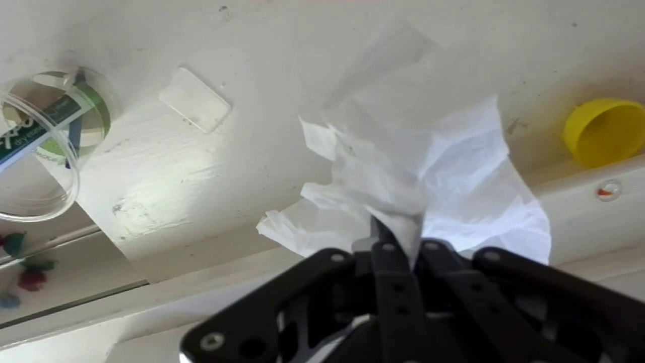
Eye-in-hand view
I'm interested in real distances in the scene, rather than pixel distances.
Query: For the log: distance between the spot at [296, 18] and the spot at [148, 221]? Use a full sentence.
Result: Measured point to point, the spot at [296, 18] and the spot at [148, 221] are 258 mm apart.
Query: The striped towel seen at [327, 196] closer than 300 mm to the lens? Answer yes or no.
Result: No striped towel in view, so I can't say.
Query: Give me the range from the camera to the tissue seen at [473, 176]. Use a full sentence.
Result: As far as I can tell, the tissue seen at [473, 176] is 147 mm from the camera.
